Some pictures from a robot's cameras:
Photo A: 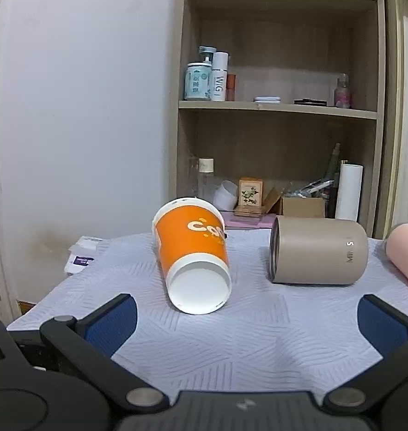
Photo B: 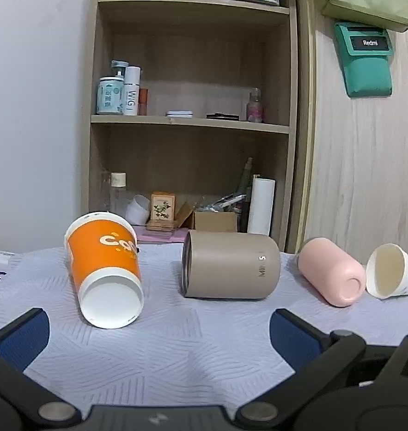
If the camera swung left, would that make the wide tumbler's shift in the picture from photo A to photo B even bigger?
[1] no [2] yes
[1] no
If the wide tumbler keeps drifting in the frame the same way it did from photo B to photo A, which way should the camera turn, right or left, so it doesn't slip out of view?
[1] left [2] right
[2] right
